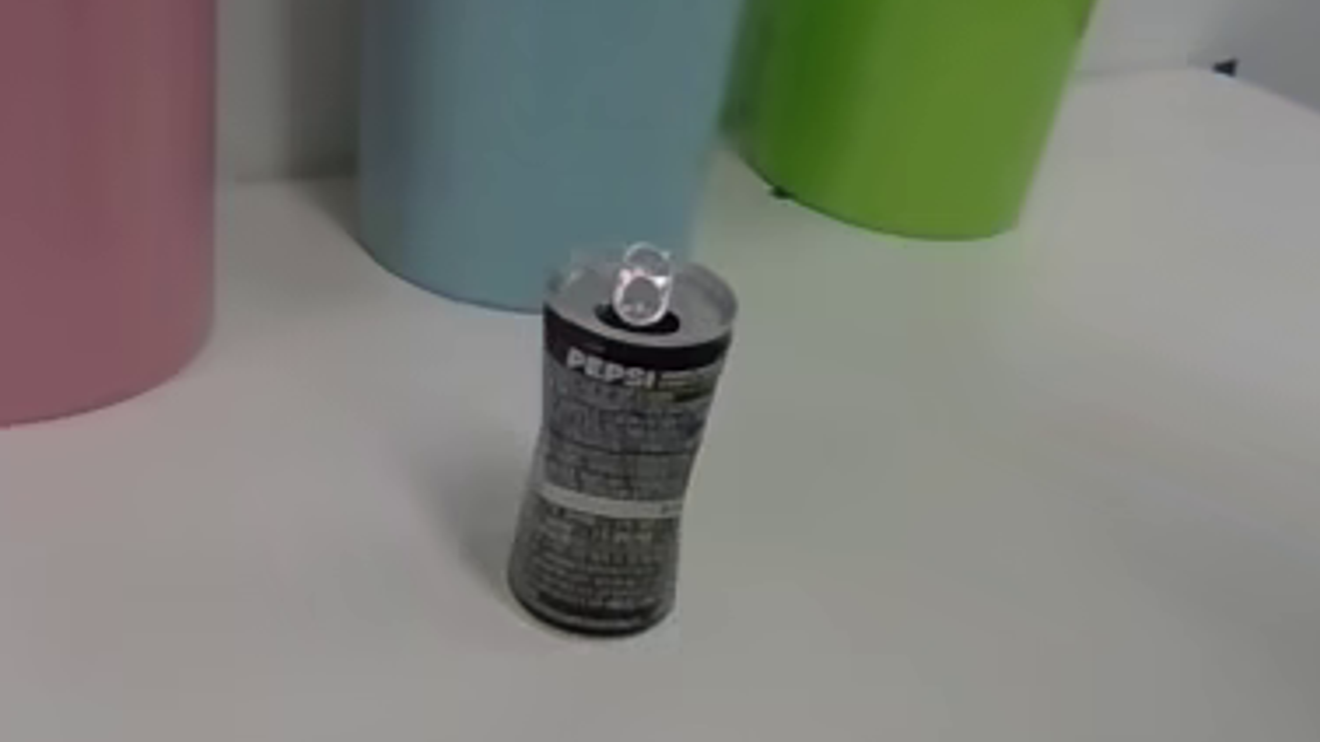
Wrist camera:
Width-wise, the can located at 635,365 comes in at 4 centimeters.
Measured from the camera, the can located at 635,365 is 35 centimeters away.
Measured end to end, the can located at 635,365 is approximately 11 centimeters.
